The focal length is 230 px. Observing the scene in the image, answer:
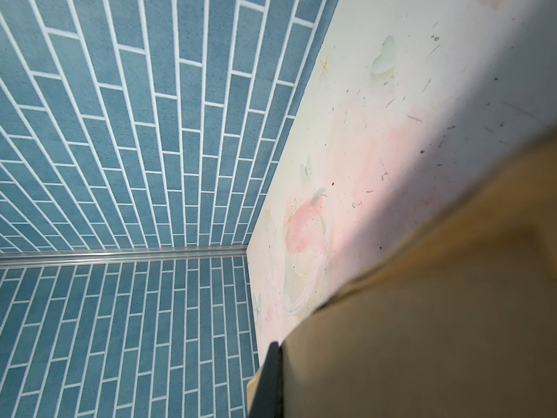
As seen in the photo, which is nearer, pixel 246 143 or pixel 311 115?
pixel 311 115

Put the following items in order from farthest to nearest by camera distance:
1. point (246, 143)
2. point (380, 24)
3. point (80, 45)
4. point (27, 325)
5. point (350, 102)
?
point (27, 325), point (246, 143), point (80, 45), point (350, 102), point (380, 24)

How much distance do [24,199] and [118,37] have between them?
1.511ft

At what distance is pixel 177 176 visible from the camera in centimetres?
58.7

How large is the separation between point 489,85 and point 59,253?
1.032 meters

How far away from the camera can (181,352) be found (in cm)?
70.3

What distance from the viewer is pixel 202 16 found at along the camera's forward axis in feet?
1.146

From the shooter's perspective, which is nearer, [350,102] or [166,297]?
[350,102]

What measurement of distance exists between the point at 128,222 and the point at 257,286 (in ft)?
1.375

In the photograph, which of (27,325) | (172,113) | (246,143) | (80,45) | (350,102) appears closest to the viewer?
(350,102)

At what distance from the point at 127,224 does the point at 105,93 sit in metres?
0.398

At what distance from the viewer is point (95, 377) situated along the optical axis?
62.0cm

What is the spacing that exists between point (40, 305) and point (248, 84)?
81.7 cm

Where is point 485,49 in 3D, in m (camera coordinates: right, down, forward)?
(0.140, -0.101, 0.161)

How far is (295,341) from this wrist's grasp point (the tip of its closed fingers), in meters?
0.008

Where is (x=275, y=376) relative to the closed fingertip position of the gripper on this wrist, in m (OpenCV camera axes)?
(-0.001, -0.005, -0.020)

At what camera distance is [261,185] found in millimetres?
672

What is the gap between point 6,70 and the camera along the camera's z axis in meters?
0.359

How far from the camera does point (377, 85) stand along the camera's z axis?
256 millimetres

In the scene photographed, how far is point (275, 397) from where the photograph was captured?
64 mm

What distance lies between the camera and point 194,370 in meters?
0.688

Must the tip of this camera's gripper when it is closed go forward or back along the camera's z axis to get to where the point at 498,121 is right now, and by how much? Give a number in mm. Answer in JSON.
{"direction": "forward", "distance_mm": 59}

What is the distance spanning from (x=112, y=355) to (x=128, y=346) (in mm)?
41

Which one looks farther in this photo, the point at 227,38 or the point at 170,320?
the point at 170,320

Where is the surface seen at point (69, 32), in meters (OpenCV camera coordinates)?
(-0.287, -0.226, 0.338)

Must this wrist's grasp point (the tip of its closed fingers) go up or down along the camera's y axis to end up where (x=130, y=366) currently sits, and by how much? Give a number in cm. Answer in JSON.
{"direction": "down", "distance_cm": 36.2}

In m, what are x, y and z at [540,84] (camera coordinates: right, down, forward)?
(0.148, -0.066, 0.134)
